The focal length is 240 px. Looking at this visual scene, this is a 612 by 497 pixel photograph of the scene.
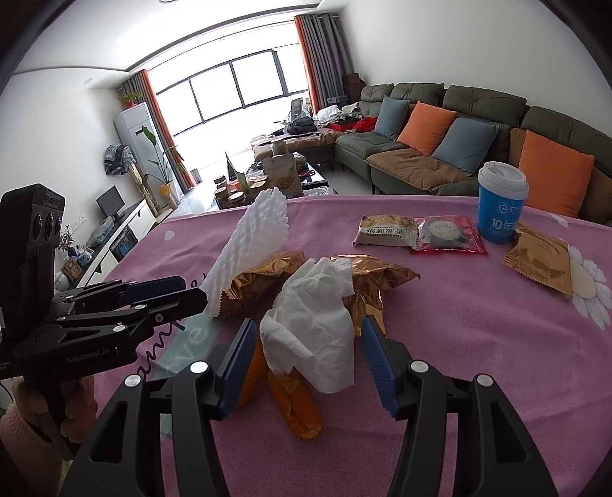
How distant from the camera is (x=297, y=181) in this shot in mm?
1070

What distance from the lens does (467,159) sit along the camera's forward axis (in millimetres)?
986

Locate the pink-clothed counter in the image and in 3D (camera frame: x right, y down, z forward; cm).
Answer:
[478, 344], at (12.0, 5.6, 12.6)

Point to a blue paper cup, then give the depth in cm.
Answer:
(501, 203), 16.1 cm

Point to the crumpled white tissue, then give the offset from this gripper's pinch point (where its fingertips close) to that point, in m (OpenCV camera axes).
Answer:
(312, 325), offset (0.001, -0.004, -0.006)

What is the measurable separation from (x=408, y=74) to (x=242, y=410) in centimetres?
272.7

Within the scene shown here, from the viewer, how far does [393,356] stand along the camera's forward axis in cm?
8.1

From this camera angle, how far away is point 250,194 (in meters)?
1.117

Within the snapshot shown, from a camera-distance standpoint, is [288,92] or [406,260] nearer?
[406,260]

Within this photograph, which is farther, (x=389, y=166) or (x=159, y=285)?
(x=389, y=166)

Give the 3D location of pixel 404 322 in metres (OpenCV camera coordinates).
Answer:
(0.071, 0.042, 0.159)

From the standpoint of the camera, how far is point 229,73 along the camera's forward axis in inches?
132.00

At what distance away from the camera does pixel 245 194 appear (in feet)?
3.743

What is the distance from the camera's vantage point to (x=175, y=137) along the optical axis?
3.724 meters

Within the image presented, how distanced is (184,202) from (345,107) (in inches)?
100.48

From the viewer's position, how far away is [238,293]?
0.158 metres

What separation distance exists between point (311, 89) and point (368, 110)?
1285 millimetres

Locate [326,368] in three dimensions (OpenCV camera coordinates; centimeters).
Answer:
(0.9, 5.2, 10.9)

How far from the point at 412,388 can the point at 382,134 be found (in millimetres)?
2192

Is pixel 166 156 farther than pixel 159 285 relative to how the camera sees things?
Yes
